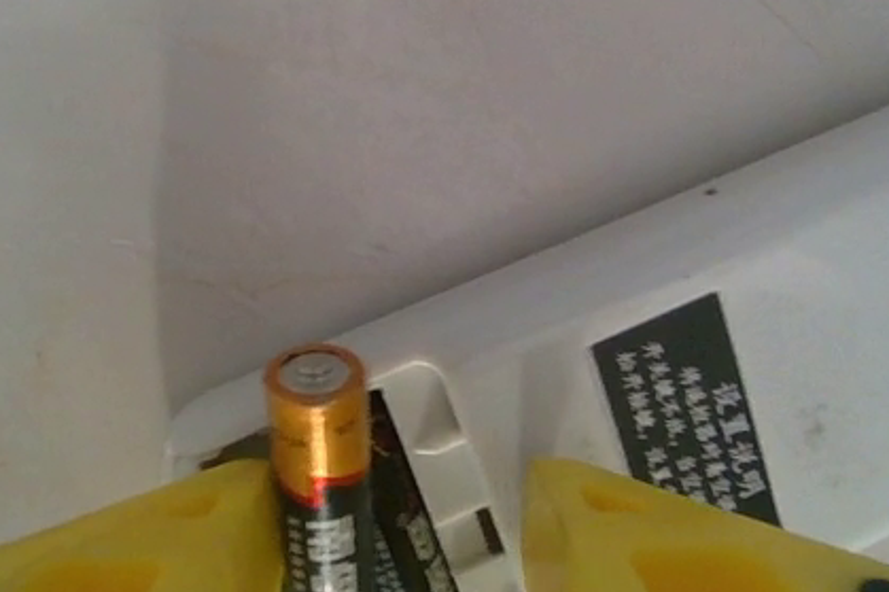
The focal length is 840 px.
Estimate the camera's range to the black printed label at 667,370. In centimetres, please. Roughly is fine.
around 10 centimetres
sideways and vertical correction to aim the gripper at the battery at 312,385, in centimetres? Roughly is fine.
left 1 centimetre and up 2 centimetres
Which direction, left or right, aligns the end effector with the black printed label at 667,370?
right
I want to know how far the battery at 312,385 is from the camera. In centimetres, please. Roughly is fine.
around 8 centimetres
